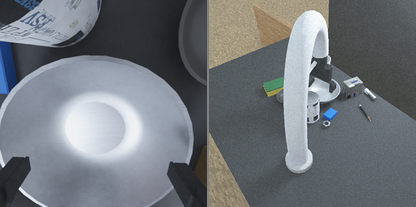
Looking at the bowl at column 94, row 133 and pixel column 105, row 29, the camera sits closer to pixel column 105, row 29.
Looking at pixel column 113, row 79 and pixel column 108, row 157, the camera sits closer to pixel column 113, row 79.
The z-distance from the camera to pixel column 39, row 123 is 13.0 centimetres.
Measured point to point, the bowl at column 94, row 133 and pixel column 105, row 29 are 10.2 centimetres apart.
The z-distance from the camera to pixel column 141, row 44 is 12.4 centimetres.
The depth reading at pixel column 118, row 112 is 14.2 centimetres.
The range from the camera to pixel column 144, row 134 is 14.3 centimetres.
